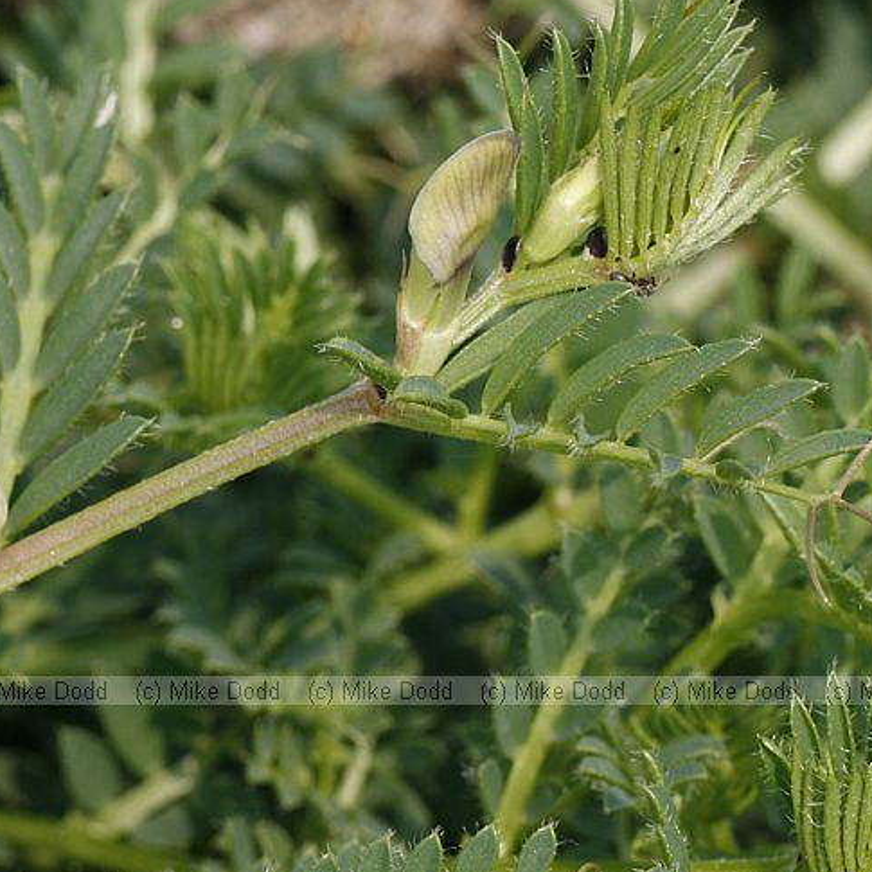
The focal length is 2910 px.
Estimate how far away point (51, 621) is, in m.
0.290
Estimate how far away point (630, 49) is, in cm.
21.6
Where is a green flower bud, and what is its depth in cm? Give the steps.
Location: (461, 204)
Edge pixels: (425, 268), (502, 130)
Apparent size = √((502 - 425)² + (268 - 130)²) = 158 px
Actual size ≈ 1.2 cm
Distance = focal length · actual size / apparent size = 2910 · 1.2 / 158 = 22.1 cm
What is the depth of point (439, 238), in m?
0.216
